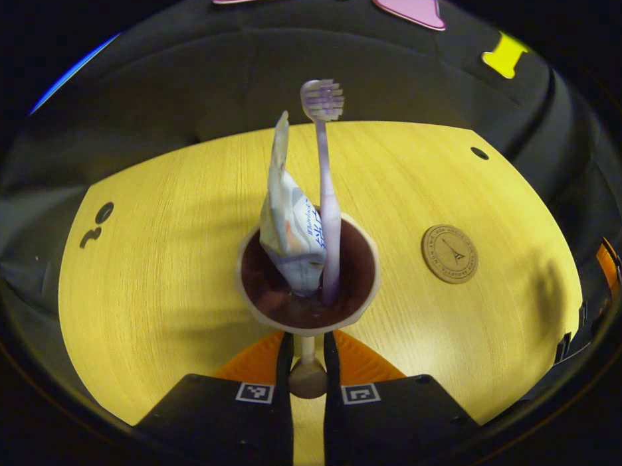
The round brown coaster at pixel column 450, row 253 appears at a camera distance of 23.4 cm.
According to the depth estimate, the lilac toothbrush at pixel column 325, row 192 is 11.0 cm from the camera.
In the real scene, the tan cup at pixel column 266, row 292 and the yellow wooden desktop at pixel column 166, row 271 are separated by 18.2 cm, point to point.
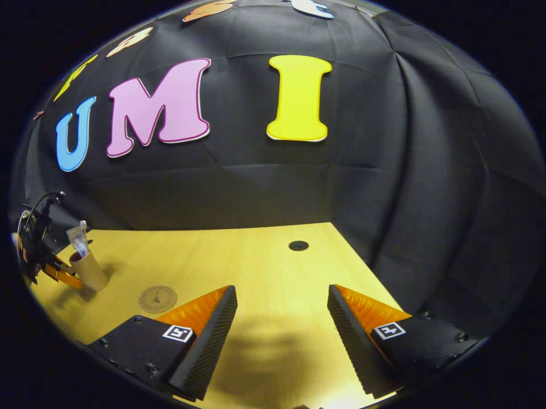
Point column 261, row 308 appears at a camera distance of 26.0 cm.
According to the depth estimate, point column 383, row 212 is 52.2 cm from the camera.
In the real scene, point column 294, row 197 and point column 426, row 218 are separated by 41.5 cm, point to point.
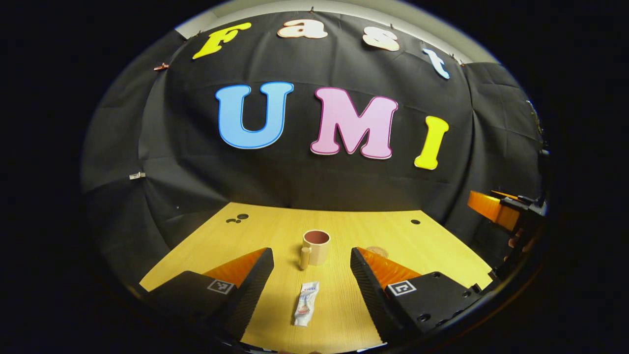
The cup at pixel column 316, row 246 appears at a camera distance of 38.8 cm.
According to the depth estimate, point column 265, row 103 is 52.3 cm from the camera.
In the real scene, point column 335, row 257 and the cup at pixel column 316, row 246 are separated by 11.5 cm, point to point.
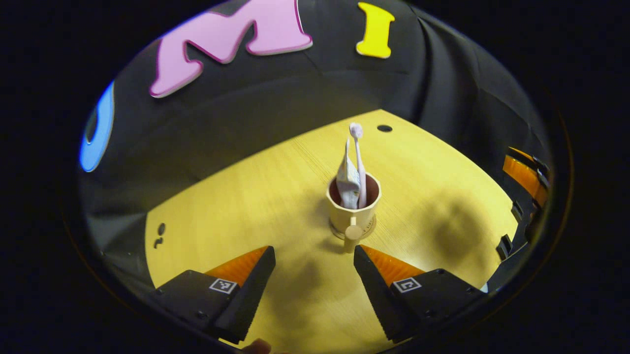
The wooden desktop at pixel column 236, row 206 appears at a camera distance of 34.4 cm.
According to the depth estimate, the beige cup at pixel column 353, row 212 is 18.4 cm from the camera.
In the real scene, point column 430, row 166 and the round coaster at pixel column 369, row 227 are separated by 28.1 cm, point to point.
